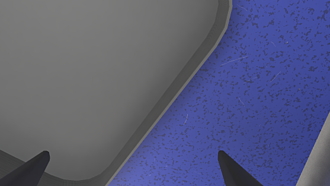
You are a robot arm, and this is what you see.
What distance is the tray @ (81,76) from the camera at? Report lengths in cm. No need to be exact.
27
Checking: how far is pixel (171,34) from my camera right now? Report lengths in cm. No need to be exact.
26
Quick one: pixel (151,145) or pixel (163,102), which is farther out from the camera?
pixel (151,145)
